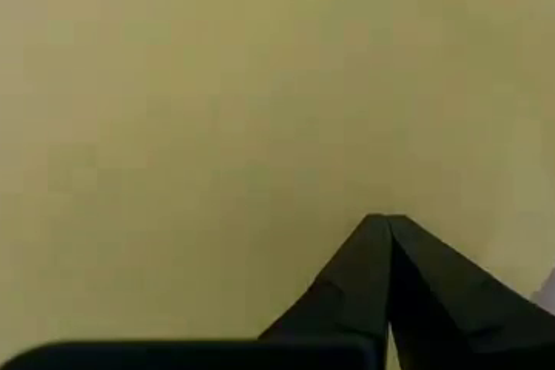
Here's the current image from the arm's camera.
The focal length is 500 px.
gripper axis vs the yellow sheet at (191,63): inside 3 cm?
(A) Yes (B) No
B
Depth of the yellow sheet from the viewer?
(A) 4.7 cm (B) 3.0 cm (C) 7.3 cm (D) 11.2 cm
D
